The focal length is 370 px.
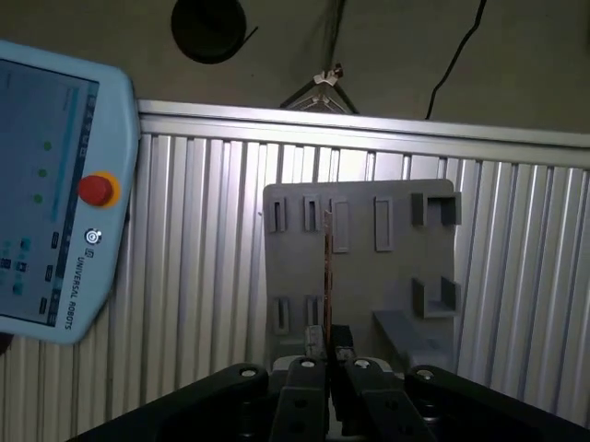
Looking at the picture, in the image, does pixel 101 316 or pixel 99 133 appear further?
pixel 101 316

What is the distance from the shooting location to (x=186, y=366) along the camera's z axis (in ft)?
1.36

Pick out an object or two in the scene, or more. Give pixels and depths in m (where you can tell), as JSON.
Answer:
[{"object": "flat grey tray", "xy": [387, 277], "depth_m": 0.399}, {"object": "ram", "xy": [327, 277]}, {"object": "pale blue teach pendant", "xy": [46, 184], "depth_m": 0.371}]

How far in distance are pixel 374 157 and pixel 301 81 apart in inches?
35.36

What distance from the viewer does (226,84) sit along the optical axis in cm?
120.8

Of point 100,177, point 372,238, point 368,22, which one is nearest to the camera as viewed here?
point 100,177

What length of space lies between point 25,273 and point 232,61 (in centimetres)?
101.7

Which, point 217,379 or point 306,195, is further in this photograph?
point 306,195

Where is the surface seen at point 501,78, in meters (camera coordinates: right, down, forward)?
(0.678, -0.481, 1.185)

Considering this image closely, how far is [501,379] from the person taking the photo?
0.42m

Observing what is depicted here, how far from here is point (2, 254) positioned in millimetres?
378

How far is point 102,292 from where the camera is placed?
37.8 cm

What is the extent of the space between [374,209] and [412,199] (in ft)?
0.14

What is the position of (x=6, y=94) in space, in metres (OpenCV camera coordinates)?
(-0.291, -0.132, 0.364)

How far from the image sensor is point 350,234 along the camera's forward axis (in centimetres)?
39.4

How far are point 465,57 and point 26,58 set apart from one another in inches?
48.42

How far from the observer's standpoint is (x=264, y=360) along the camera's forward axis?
413mm

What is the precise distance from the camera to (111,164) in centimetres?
36.5
